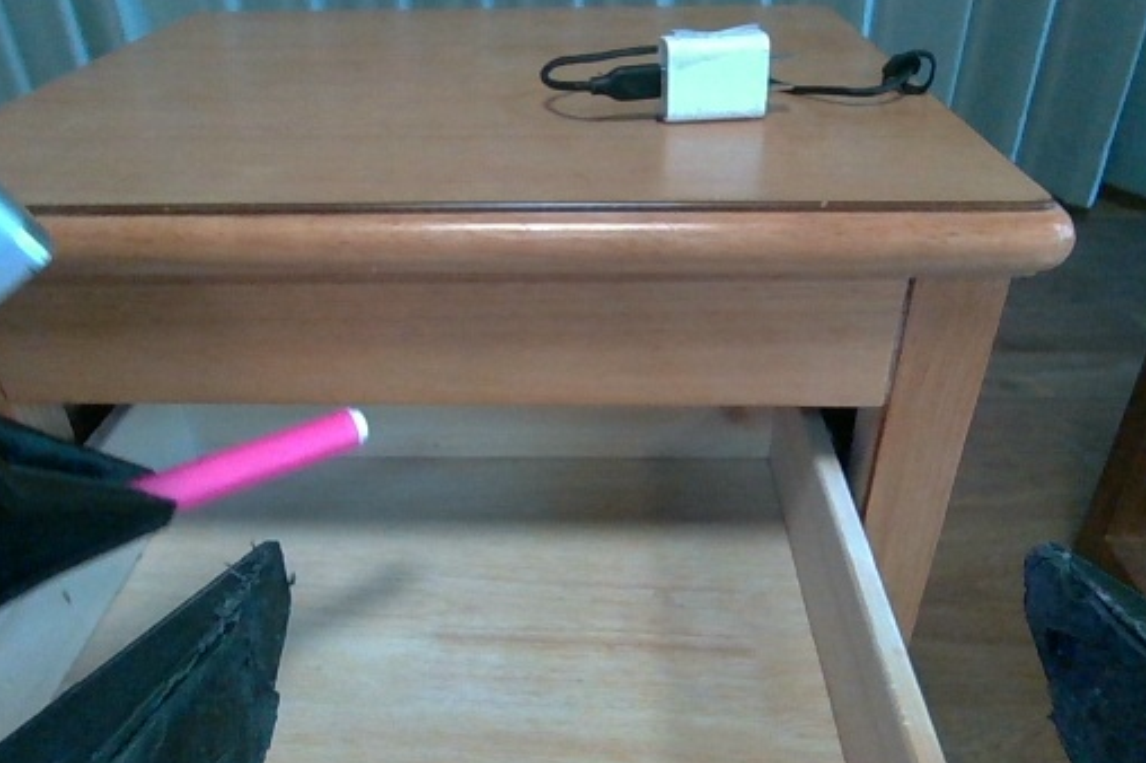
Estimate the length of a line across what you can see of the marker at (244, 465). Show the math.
Actual size ~ 7.7 cm
Edge pixels: (154, 496), (366, 425)
Size in pixels = sqrt((366 - 154)**2 + (496 - 425)**2) = 224 px
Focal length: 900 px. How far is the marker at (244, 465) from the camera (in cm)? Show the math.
Distance from the camera = focal length * actual size / size in pixels = 900 * 7.7 / 224 = 30.9 cm
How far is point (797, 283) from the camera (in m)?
0.336
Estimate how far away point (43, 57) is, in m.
1.378
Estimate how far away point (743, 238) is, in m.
0.319
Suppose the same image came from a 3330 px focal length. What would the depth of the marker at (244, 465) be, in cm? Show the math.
Distance from the camera = focal length * actual size / size in pixels = 3330 * 7.7 / 224 = 114.5 cm
